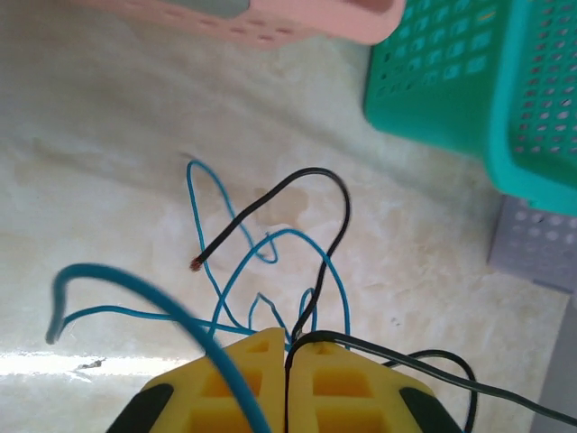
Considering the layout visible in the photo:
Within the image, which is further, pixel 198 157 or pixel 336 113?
pixel 336 113

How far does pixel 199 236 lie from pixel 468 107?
145 mm

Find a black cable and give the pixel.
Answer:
(346,212)

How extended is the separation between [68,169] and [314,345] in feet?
0.425

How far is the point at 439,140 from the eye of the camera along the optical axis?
190 millimetres

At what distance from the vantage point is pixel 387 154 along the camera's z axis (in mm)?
261

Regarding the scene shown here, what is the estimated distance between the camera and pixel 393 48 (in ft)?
0.696

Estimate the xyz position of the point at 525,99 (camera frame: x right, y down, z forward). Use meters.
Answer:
(0.236, -0.116, 0.340)

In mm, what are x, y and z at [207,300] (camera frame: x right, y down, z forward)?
(-42, 45, 197)

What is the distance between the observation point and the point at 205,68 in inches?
6.90

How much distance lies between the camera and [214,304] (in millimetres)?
200

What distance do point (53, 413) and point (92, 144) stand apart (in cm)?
12.4

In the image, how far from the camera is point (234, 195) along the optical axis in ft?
0.644

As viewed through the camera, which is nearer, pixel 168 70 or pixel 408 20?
pixel 168 70

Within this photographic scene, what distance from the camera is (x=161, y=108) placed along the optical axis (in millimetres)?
167

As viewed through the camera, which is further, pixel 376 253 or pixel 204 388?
pixel 376 253

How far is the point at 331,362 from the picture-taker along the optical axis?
0.242 ft

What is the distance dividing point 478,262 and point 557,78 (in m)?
0.187
